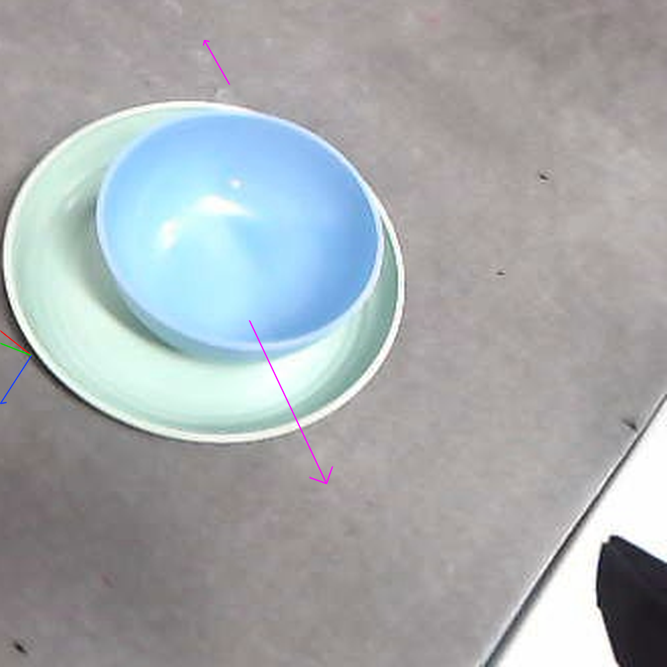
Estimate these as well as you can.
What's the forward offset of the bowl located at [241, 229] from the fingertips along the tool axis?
37 centimetres
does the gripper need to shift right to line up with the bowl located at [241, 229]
no
